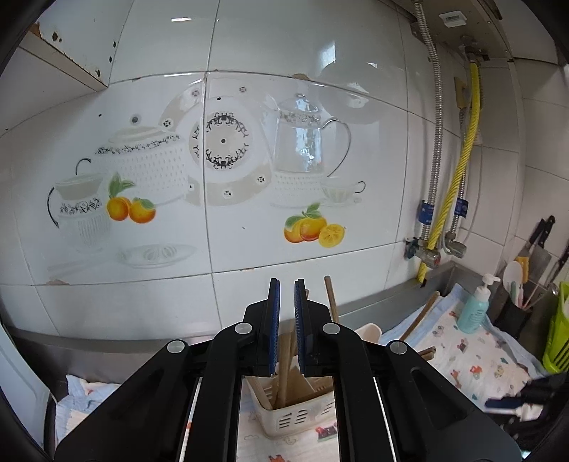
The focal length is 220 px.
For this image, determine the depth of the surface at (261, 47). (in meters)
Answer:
0.199 m.
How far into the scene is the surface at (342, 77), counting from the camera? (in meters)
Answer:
0.248 m.
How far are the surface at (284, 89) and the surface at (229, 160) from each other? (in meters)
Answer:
0.112 m.
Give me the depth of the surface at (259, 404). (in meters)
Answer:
0.170 m.
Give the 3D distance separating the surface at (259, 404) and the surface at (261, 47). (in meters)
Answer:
0.404 m.
